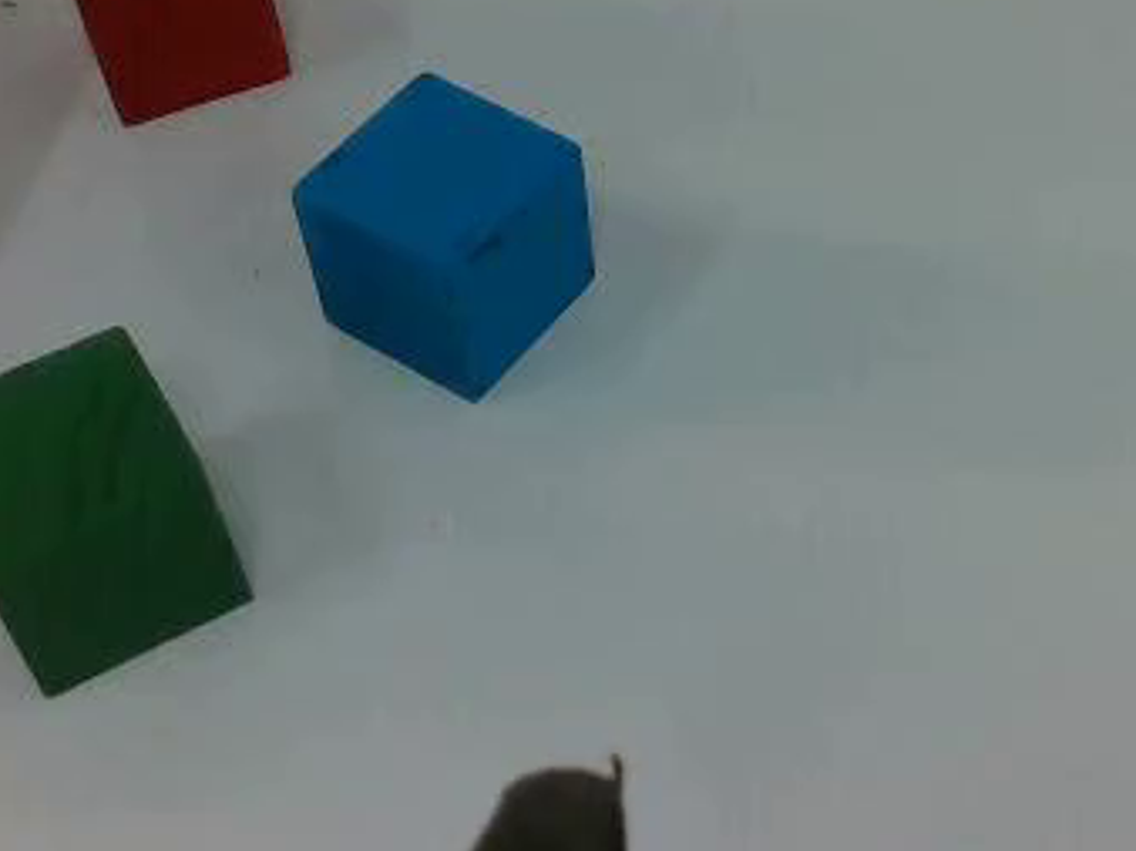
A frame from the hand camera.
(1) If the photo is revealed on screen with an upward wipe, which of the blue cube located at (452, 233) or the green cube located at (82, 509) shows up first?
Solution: The green cube
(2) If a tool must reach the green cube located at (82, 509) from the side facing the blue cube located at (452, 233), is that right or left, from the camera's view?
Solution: Right
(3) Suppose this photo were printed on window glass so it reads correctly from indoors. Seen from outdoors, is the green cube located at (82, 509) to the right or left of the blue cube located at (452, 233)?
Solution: Right
